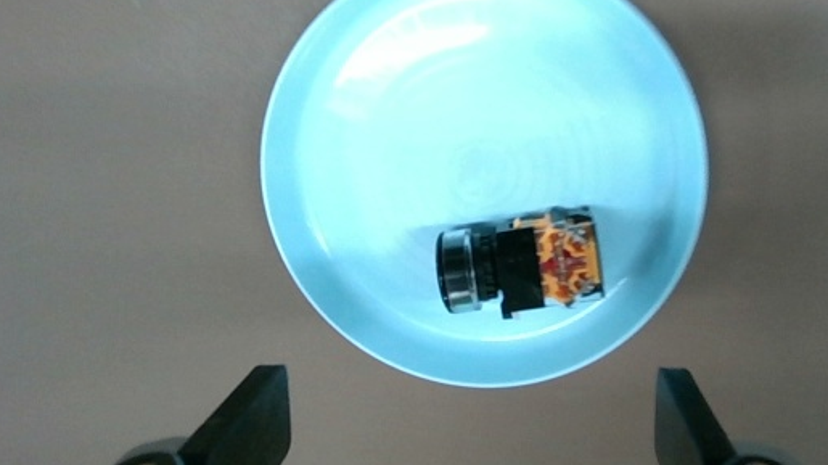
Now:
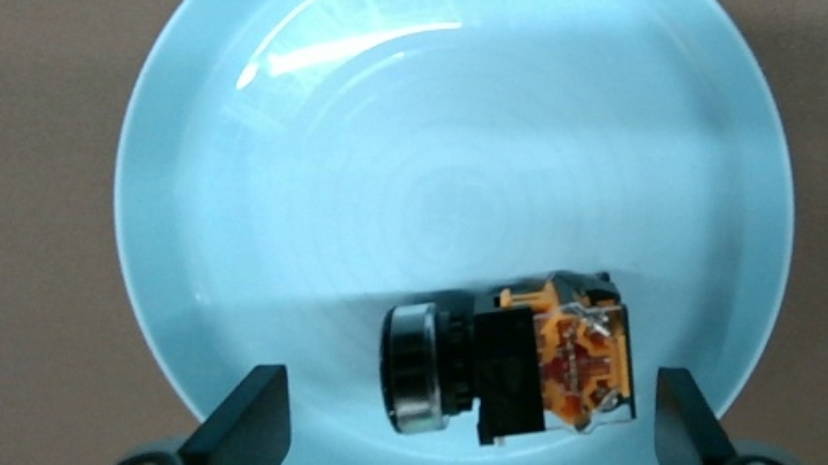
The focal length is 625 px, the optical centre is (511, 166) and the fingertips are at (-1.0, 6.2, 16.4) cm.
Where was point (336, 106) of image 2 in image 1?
[400, 100]
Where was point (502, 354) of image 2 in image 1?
[515, 256]
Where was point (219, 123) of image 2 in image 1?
[323, 114]
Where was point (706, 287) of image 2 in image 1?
[654, 214]
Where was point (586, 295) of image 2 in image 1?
[569, 217]
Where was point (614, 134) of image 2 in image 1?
[587, 111]
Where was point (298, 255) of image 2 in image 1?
[377, 201]
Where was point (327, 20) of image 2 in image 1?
[391, 41]
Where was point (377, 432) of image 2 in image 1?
[433, 319]
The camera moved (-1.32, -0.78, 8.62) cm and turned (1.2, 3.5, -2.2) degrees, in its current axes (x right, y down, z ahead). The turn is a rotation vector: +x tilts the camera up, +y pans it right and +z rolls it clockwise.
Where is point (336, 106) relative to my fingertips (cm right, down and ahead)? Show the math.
Match in image 1: (400, 100)
Lens distortion: small
Corrected for the turn = (400, 100) rotated by (-1.2, -3.5, 2.2) degrees = (363, 107)
Parallax in x = 363 - 336 = 27 px
Pixels from centre = 363 - 511 = -148 px
Depth = (focal length * move right - pixels from centre * move ahead) / parallax = (625 * (-1.32) - (-148) * 8.62) / 27 = (-825 - (-1275.76)) / 27 = 450.76 / 27 = 16.7 cm
Right of the camera = (x - centre x) * depth / focal length = (336 - 511) * 16.7 / 625 = -4.7 cm
Down from the camera = (y - centre y) * depth / focal length = (106 - 166) * 16.7 / 625 = -1.6 cm
From the fingertips = (right, down, depth) - fingertips = (-4.7, -1.6, 16.7) - (-1.0, 6.2, 16.4) = (-3.7, -7.8, 0.3) cm
Between the fingers? no
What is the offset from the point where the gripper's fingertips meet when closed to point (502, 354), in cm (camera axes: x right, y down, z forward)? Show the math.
Match in image 1: (515, 256)
Lens distortion: small
Corrected for the turn = (515, 256) rotated by (-1.2, -3.5, 2.2) degrees = (473, 269)
Parallax in y = 269 - 354 = -85 px
Pixels from centre = 269 - 166 = 103 px
Depth = (focal length * move down - pixels from centre * move ahead) / parallax = (625 * (-0.78) - 103 * 8.62) / (-85) = (-487.5 - 887.86) / (-85) = -1375.36 / (-85) = 16.2 cm
Right of the camera = (x - centre x) * depth / focal length = (502 - 511) * 16.2 / 625 = -0.2 cm
Down from the camera = (y - centre y) * depth / focal length = (354 - 166) * 16.2 / 625 = 4.9 cm
From the fingertips = (right, down, depth) - fingertips = (-0.2, 4.9, 16.2) - (-1.0, 6.2, 16.4) = (0.8, -1.3, -0.2) cm
Between the fingers? maybe
